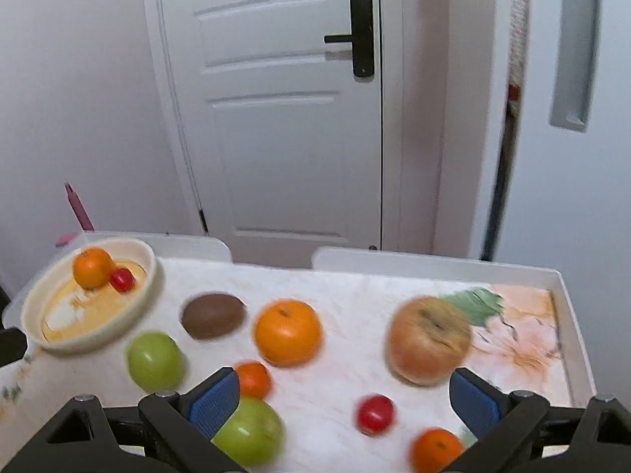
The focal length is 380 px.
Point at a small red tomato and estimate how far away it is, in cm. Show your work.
Location: (377, 411)
Edges: (356, 415), (394, 415)
Span in the image = 394 - 356 = 38 px
True span ≈ 2.9 cm
Distance = focal length · true span / span in the image = 380 · 2.9 / 38 = 29.0 cm
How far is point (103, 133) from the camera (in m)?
0.950
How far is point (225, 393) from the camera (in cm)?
11.7
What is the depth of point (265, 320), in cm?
31.7
